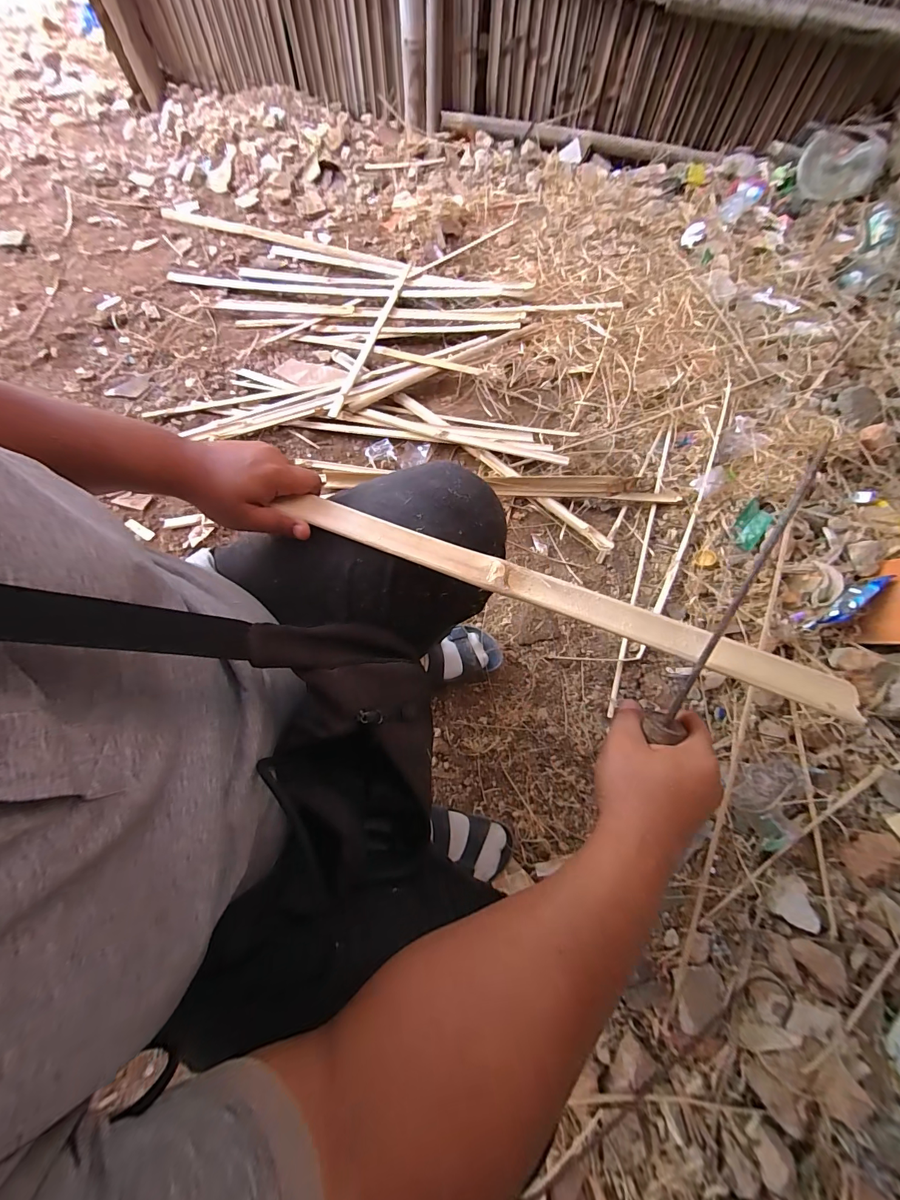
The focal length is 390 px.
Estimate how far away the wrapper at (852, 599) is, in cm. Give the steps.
Edge pixels: (802, 630), (893, 578)
True size ≈ 20.2 cm
Size in the image = sqrt((893 - 802)^2 + (630 - 578)^2) = 105 px
Distance from the camera = focal length * true size / size in the image = 390 * 20.2 / 105 = 75.0 cm
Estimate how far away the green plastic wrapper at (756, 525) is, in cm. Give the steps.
Edge pixels: (765, 506), (737, 547)
True size ≈ 10.6 cm
Size in the image = sqrt((765 - 737)^2 + (547 - 506)^2) = 50 px
Distance from the camera = focal length * true size / size in the image = 390 * 10.6 / 50 = 82.7 cm
